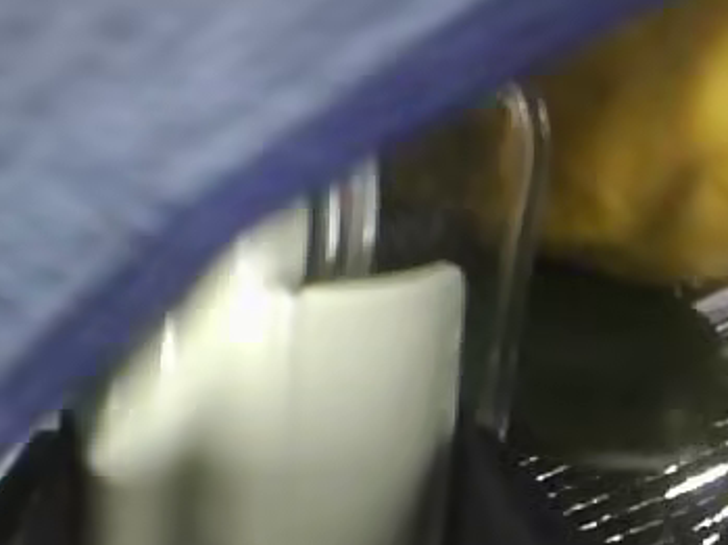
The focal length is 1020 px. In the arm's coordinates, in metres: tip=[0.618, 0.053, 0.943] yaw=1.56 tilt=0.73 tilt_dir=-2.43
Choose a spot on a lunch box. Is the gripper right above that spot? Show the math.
Lunch box: pixel (263, 518)
Where the gripper would land: (257, 486)
Gap right in the image ≈ 0.013 m
Gap up in the image ≈ -0.001 m
Image right, in the arm's axes = (cos(yaw), sin(yaw)) = (cos(1.56), sin(1.56)) = (0.011, 1.000)
Image up, in the arm's axes = (-sin(yaw), cos(yaw)) = (-1.000, 0.011)
Move = gap right * image right + gap up * image up = 0.013 * (0.011, 1.000) + (-0.001) * (-1.000, 0.011) = (0.001, 0.013) m
Goal = tip + move = (0.618, 0.053) + (0.001, 0.013) = (0.619, 0.066) m
Length of the move = sqrt(0.001^2 + 0.013^2) = 0.013 m
Lined up (within 0.02 m)? 0.013 < 0.02, so yes
